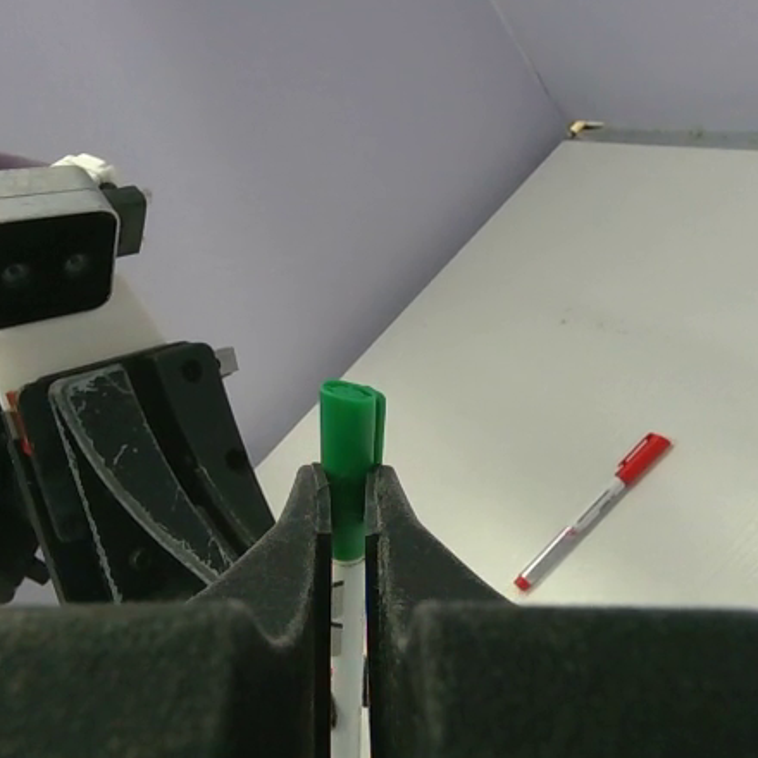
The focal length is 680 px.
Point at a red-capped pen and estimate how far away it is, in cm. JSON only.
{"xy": [648, 450], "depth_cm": 45.5}
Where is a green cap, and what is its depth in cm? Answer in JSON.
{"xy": [354, 410], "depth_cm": 13.5}
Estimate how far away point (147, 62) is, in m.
0.643
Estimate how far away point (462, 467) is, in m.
0.575
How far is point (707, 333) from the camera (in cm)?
49.6
